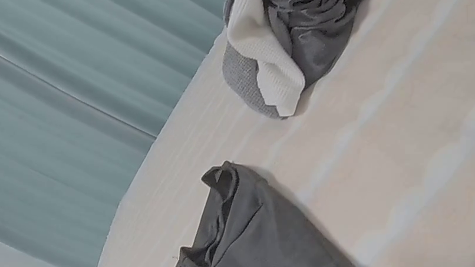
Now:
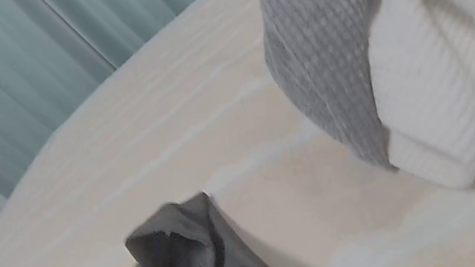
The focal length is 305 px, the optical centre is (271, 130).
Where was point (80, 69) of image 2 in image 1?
[123, 145]
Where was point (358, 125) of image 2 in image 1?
[266, 107]
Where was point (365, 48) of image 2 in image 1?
[256, 83]
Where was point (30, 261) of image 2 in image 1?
[142, 265]
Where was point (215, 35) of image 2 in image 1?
[220, 86]
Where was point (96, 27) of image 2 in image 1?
[126, 107]
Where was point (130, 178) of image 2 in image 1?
[196, 180]
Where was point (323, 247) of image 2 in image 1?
[269, 152]
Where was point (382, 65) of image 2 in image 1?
[262, 87]
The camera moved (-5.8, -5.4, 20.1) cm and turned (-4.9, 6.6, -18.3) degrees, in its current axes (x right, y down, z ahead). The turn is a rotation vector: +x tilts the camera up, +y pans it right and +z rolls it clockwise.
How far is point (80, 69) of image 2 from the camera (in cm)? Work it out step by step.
Match in image 1: (123, 145)
Lens distortion: too large to triangulate
Depth ≈ 142.0 cm
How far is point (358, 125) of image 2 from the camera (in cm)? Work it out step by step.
Match in image 1: (266, 107)
Lens distortion: small
Corrected for the turn = (266, 107) rotated by (4.9, -6.6, 18.3) degrees = (243, 75)
Parallax in x = 243 - 358 = -115 px
Pixels from centre = 243 - 271 = -28 px
Depth = (focal length * move right - pixels from centre * move ahead) / parallax = (305 * (-5.8) - (-28) * 20.1) / (-115) = (-1769 - (-562.8)) / (-115) = -1206.2 / (-115) = 10.5 cm
